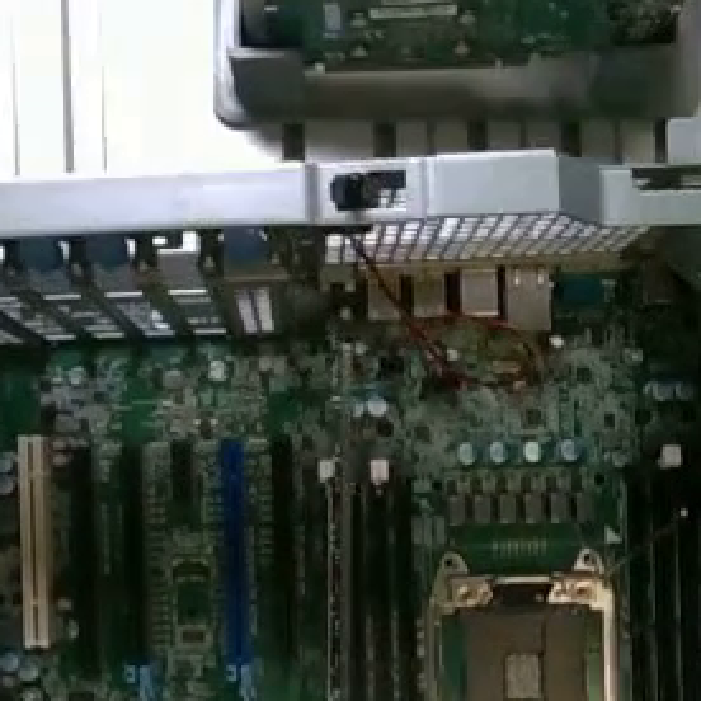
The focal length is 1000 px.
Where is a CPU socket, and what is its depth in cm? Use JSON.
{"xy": [521, 646], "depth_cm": 41.1}
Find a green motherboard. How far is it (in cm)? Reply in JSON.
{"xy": [217, 532], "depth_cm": 41.8}
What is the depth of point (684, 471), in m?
0.403
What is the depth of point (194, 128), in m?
0.437
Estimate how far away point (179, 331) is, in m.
0.404
